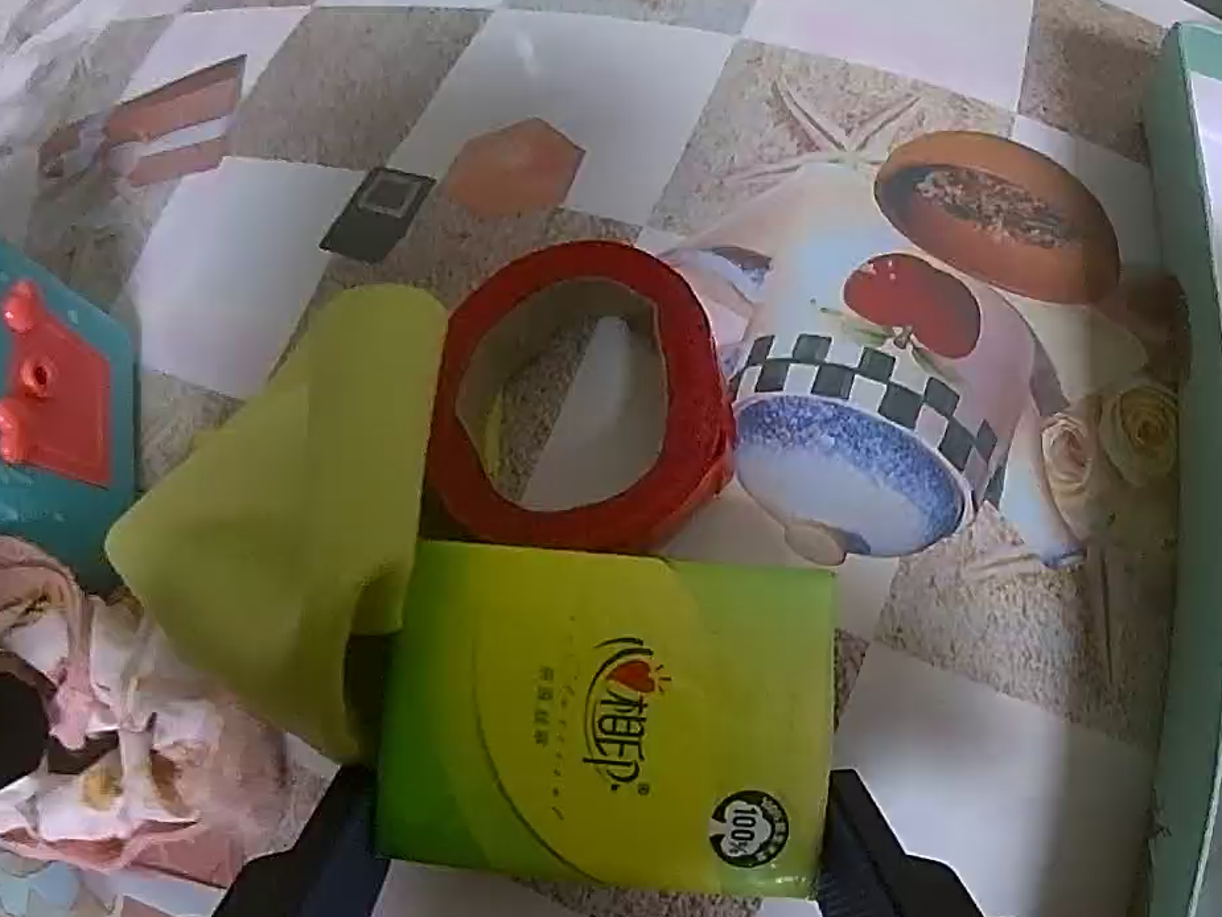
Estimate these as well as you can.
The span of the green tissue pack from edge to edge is 6.2 centimeters.
